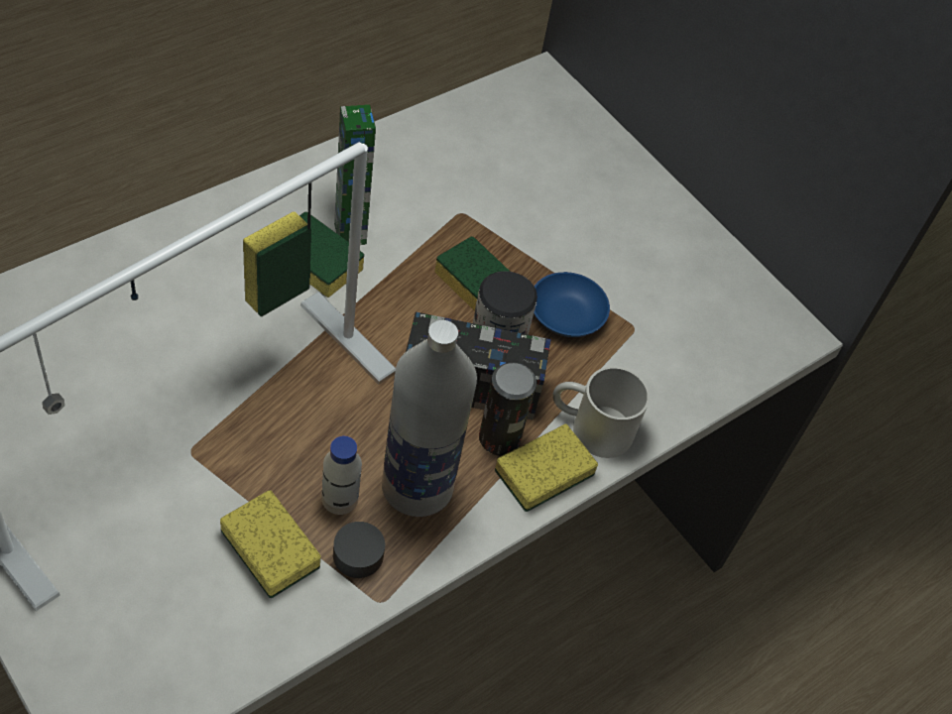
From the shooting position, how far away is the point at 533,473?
1566mm

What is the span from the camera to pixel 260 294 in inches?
57.29

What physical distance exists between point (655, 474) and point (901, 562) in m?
0.492

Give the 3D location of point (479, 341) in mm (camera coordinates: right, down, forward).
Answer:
(4, -19, 1594)

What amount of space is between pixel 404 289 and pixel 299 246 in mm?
316

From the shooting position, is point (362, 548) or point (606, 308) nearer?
point (362, 548)

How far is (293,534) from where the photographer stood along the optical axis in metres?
1.477

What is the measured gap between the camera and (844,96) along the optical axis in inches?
62.37

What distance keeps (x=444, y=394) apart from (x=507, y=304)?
0.943 feet

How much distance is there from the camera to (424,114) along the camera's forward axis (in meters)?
1.944

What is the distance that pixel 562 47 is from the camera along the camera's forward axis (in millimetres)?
2022

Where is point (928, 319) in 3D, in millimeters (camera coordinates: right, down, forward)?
(964, -79, 2747)

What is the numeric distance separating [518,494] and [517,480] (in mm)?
17

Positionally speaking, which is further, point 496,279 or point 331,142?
point 331,142

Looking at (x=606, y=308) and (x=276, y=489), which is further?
(x=606, y=308)

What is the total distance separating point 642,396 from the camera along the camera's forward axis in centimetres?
160.0

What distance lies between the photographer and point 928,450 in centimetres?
254.6
